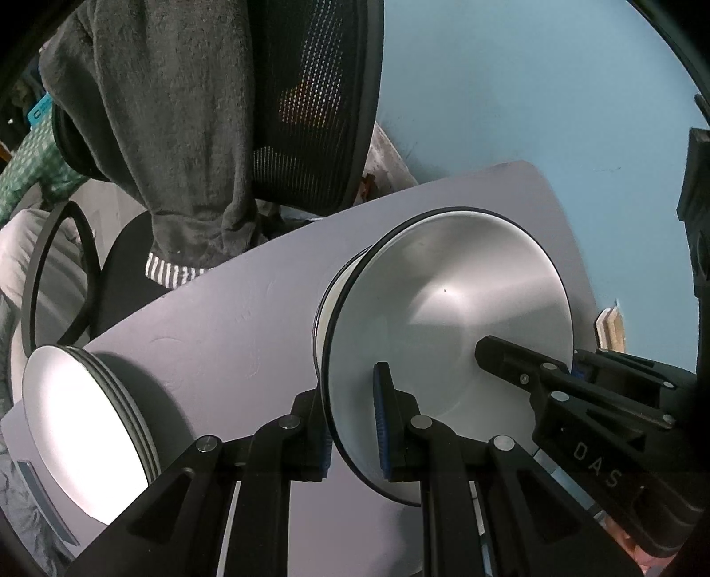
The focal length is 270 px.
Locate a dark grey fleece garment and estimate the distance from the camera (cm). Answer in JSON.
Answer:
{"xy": [169, 111], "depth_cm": 17.5}

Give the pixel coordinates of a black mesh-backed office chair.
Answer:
(320,102)

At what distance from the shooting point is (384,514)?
0.19 meters

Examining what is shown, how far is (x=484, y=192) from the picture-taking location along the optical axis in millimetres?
241

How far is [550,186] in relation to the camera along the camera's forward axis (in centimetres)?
23.5

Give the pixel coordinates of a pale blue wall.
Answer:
[510,89]

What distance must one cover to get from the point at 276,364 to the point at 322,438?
12.2 centimetres

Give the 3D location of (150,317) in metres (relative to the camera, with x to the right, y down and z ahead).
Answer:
(-0.161, 0.015, 0.173)

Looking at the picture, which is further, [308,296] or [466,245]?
[308,296]

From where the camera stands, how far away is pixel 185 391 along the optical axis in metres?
0.17

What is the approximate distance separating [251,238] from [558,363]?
0.38m

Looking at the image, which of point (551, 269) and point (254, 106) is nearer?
point (551, 269)

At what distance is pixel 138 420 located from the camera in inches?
5.28

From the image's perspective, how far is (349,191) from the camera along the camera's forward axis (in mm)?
252

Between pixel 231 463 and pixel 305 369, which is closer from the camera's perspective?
pixel 231 463

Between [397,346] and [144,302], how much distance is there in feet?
1.39

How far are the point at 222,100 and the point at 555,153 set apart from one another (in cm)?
34.5

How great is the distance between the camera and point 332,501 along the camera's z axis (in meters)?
0.18

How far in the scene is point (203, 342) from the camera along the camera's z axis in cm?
18.0

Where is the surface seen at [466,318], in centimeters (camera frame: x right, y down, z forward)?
(6.4, 1.1, 14.2)
